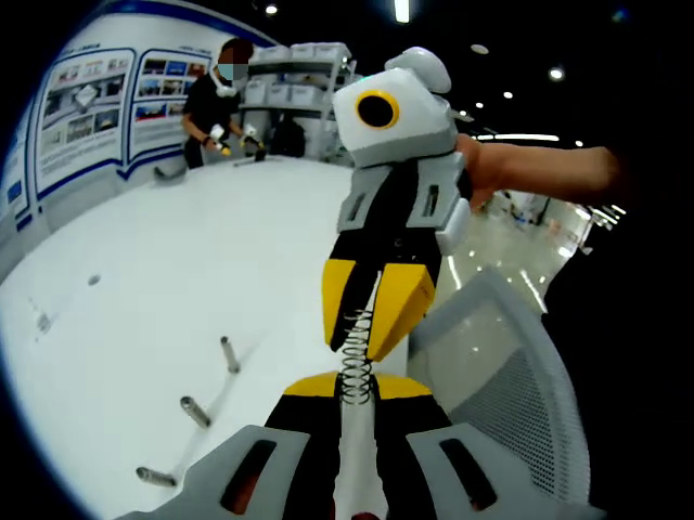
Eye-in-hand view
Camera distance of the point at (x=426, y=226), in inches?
~4.3 inches
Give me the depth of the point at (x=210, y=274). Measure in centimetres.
~35.8 centimetres
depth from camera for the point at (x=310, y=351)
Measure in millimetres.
~283 millimetres
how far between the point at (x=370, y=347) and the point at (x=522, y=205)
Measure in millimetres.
~6368 millimetres
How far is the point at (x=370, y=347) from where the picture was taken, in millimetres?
~97 millimetres
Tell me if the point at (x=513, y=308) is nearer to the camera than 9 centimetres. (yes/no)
No
